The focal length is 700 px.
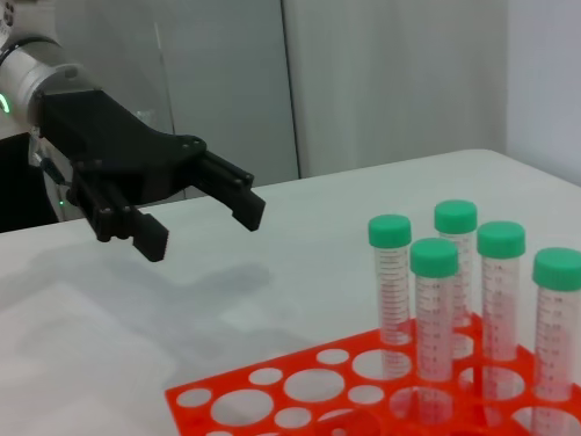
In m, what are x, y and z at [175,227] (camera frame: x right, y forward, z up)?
(-0.120, 0.734, -0.010)

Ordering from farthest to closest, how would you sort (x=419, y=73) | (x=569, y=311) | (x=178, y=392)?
(x=419, y=73) > (x=178, y=392) > (x=569, y=311)

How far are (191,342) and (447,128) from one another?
727 millimetres

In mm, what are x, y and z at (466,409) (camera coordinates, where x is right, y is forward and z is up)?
(81, 330, -88)

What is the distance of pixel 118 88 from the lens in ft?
5.864

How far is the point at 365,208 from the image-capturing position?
740 millimetres

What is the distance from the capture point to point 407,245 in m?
0.357

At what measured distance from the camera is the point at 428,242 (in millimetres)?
328

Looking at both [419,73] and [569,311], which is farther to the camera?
[419,73]

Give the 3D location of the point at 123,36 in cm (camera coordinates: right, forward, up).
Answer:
(-41.5, 173.3, 45.1)

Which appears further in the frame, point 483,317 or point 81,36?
point 81,36

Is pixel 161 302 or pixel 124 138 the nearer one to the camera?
pixel 124 138

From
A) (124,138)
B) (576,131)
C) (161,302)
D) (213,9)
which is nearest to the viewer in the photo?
(124,138)

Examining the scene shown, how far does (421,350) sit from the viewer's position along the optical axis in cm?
35.3

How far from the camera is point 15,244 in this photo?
727mm

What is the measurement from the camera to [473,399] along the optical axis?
1.103 ft

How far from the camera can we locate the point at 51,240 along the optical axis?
73.0cm

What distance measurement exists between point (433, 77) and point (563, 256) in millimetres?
875

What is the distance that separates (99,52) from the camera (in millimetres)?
1754

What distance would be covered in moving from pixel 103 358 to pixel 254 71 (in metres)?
1.317

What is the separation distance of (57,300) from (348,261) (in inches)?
9.96

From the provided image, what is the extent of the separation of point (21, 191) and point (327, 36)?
0.686 meters

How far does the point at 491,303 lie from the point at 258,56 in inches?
57.45
